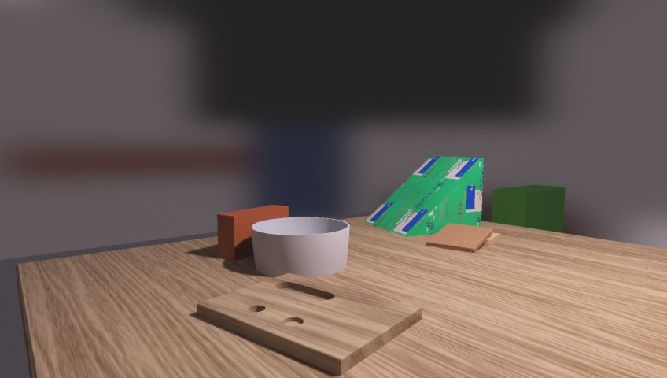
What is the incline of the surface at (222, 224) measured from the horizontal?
90°

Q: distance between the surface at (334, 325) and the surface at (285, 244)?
141 millimeters

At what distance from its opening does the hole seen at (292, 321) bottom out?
3 millimeters

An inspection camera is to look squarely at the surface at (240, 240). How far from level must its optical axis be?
0°

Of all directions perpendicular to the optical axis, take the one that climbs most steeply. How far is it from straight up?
6°

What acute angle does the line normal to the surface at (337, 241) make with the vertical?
87°

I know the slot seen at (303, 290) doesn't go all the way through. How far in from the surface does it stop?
6 millimeters

